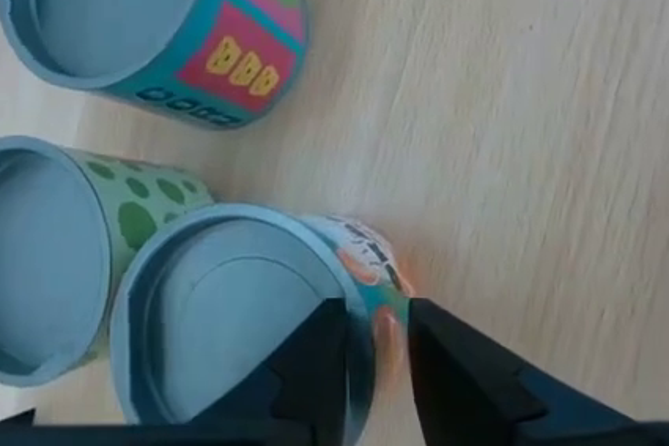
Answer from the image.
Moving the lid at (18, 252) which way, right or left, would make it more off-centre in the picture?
left

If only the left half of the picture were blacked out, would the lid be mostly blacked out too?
yes

